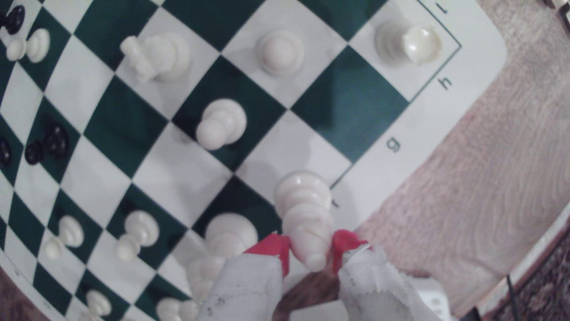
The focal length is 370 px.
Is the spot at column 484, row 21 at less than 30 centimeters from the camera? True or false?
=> True
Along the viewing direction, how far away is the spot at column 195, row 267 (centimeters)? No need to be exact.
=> Approximately 17 centimeters
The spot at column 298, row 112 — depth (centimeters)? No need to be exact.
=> Approximately 15 centimeters
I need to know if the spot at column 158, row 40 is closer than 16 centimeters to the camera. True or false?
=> True
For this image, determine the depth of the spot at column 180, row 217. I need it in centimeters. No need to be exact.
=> Approximately 17 centimeters
